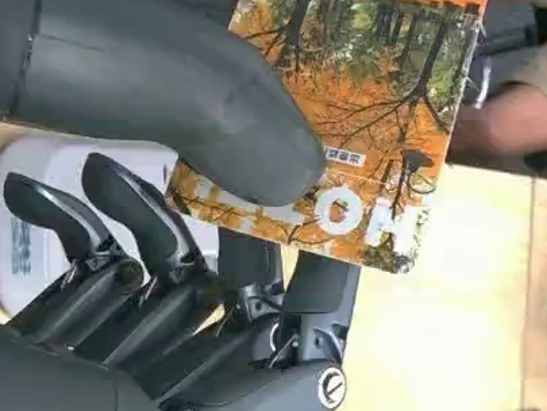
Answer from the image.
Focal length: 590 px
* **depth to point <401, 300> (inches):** 17.4
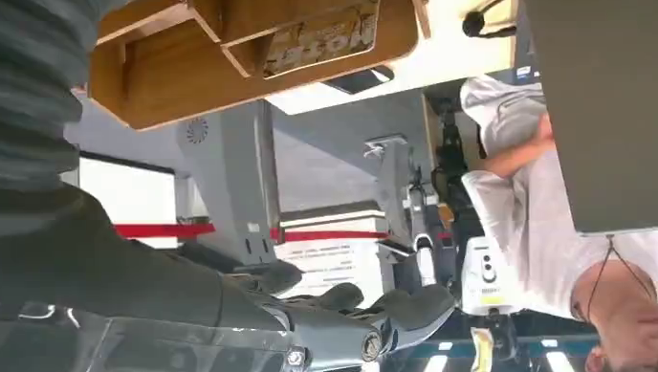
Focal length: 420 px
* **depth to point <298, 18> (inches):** 7.8
